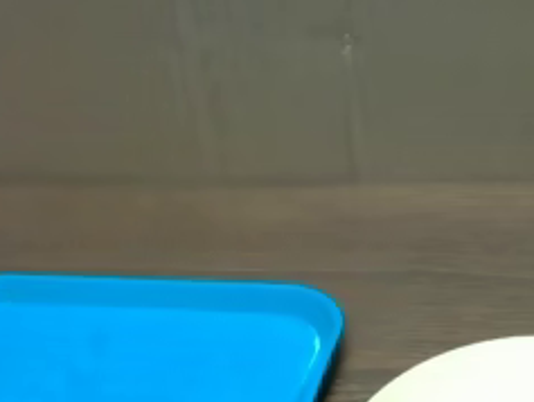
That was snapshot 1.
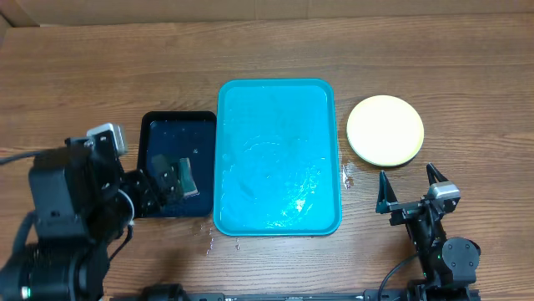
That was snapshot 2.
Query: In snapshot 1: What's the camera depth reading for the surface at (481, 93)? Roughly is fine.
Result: Close to 581 millimeters.
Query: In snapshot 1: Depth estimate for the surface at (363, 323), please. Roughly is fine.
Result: Close to 448 millimeters.
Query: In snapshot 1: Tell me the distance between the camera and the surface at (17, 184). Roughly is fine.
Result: 775 millimeters or so.
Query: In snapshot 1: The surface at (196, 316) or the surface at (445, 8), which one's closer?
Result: The surface at (196, 316), by the look of it.
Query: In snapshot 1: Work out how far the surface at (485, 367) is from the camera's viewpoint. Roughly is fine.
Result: I'd say 350 millimeters.
